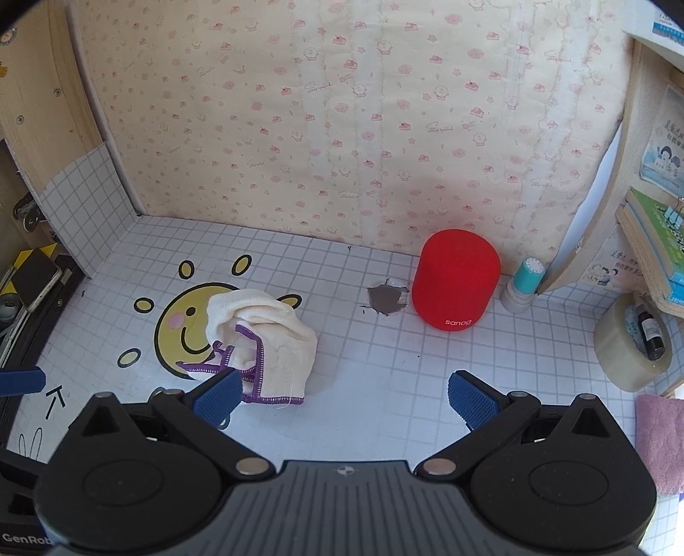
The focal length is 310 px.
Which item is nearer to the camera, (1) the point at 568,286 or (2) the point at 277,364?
(2) the point at 277,364

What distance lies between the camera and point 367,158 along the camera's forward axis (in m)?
0.280

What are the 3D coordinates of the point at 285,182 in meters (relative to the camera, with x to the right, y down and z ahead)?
(-0.065, -0.127, 0.334)

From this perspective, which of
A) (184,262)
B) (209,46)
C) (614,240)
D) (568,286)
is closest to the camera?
(209,46)

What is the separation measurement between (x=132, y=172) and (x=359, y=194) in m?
0.333

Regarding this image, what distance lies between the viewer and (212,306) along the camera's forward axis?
0.880 ft

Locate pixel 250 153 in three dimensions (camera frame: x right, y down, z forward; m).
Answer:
(-0.102, -0.155, 0.310)

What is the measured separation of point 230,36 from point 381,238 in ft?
0.897

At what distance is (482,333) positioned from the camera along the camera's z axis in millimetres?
306

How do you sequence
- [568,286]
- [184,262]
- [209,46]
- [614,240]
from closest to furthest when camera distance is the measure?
[209,46]
[614,240]
[568,286]
[184,262]

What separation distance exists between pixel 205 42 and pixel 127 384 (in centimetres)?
34.4

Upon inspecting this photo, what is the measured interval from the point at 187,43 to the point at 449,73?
0.234 m

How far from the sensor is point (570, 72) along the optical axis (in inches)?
5.92

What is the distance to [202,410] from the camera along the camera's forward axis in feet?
0.287

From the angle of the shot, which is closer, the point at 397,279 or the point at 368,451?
the point at 368,451

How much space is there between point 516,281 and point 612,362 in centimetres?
15.3

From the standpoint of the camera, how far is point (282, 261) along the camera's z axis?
368mm

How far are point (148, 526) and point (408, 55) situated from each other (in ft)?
0.927

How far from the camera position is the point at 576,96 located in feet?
0.536

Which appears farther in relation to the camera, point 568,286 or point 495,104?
point 568,286

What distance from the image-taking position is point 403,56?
19.1 cm

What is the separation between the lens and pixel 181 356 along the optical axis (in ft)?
0.955

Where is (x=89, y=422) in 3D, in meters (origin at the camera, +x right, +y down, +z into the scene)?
(-0.065, 0.032, 0.057)
